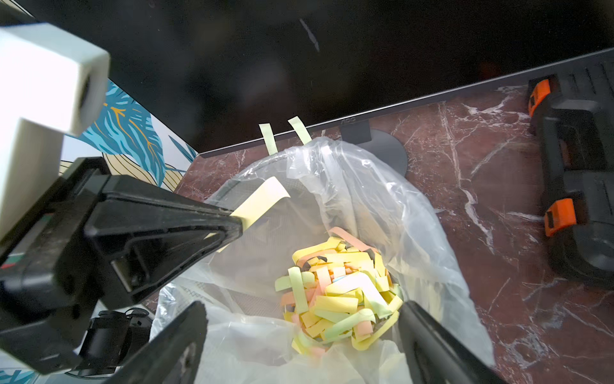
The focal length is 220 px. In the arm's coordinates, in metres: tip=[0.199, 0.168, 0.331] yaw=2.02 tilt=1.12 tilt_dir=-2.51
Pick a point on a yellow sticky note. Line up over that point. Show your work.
Yellow sticky note: pixel (263, 199)
Going straight down, the gripper lands at: (365, 339)
Error right in the picture ~ -0.035 m
Error up in the picture ~ 0.069 m
Picture right, in the arm's axes = (cos(yaw), sin(yaw)) = (cos(2.02), sin(2.02)) = (-0.434, 0.901)
Picture up, in the arm's axes = (-sin(yaw), cos(yaw)) = (-0.901, -0.434)
Move = error right * picture right + error up * picture up = -0.035 * (-0.434, 0.901) + 0.069 * (-0.901, -0.434) = (-0.047, -0.061) m
Target = tip + move = (0.199, 0.168) + (-0.047, -0.061) = (0.152, 0.107) m
Length of the move = sqrt((-0.047)**2 + (-0.061)**2) = 0.077 m
Lined up before the move (within 0.02 m)? 0.077 >= 0.02, so no
